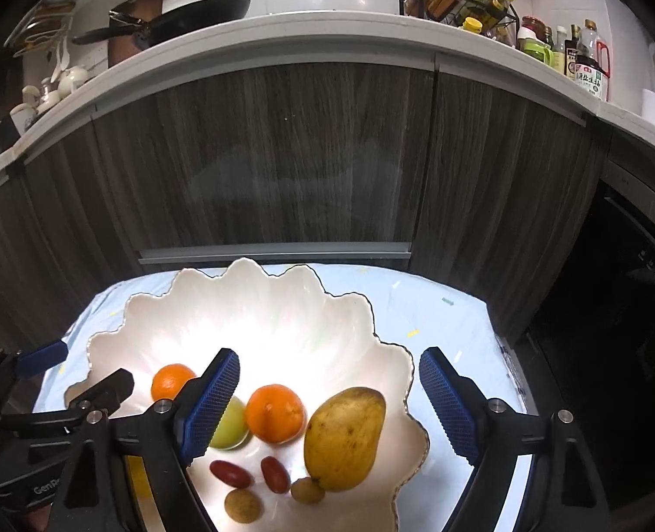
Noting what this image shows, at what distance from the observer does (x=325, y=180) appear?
40.7 cm

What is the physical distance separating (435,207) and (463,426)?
0.422 meters

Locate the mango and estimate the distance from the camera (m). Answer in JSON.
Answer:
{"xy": [345, 438], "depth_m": 0.133}

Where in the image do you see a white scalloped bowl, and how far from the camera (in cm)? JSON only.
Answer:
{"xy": [255, 317], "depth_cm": 24.6}

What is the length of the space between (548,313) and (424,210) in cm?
45.3

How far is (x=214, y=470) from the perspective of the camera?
5.57 inches

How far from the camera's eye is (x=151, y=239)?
18.26 inches

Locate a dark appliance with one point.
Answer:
(620,304)

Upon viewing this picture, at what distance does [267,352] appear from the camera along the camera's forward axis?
23.9cm

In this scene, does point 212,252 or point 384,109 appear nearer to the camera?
point 384,109

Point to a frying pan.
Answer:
[181, 17]

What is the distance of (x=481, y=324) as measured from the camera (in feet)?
0.821

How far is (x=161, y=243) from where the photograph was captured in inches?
18.55

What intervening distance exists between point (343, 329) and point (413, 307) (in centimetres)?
10.9

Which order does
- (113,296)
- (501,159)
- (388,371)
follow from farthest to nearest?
1. (501,159)
2. (113,296)
3. (388,371)

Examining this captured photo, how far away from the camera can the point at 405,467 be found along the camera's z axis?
118mm

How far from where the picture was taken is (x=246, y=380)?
8.71 inches

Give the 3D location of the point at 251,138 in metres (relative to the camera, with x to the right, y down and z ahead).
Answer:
(-0.113, -0.192, 0.359)

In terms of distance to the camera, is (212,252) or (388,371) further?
(212,252)

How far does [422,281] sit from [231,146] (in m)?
0.337

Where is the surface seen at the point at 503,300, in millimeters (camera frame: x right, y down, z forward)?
(453, 86, 580)
